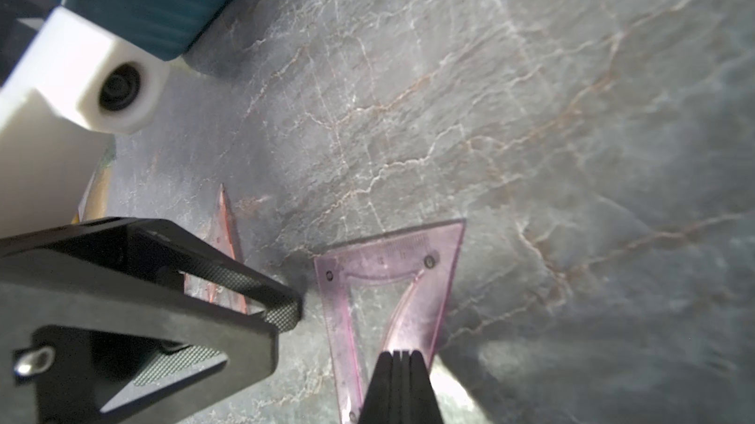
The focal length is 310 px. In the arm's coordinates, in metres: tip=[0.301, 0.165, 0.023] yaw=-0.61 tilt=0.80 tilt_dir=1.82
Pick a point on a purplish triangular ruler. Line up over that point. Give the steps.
Purplish triangular ruler: pixel (416, 254)
Going straight down, the gripper lands at: (423, 355)
Offset right in the image ≈ -0.002 m
Offset up in the image ≈ 0.031 m
Image right, in the arm's axes = (cos(yaw), sin(yaw)) = (cos(-0.61), sin(-0.61)) = (0.820, -0.573)
Image up, in the arm's axes = (-sin(yaw), cos(yaw)) = (0.573, 0.820)
Move = offset right × image right + offset up × image up = -0.002 × (0.820, -0.573) + 0.031 × (0.573, 0.820) = (0.016, 0.027) m
Target = tip + move = (0.301, 0.165) + (0.016, 0.027) = (0.317, 0.192) m
Length of the move = √(0.016² + 0.027²) = 0.031 m
Lined up before moving (within 0.02 m)? 0.031 ≥ 0.02, so no
